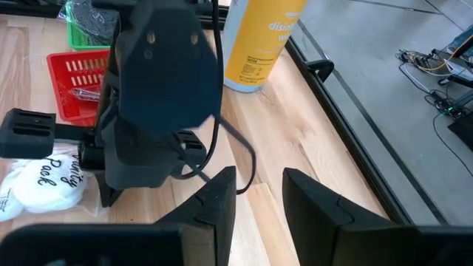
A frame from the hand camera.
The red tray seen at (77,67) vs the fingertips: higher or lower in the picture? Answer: higher
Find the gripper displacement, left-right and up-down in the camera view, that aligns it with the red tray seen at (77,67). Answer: 23.5 cm to the left, 2.6 cm up
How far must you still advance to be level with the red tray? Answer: 25.1 cm
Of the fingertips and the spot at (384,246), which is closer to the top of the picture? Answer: the fingertips
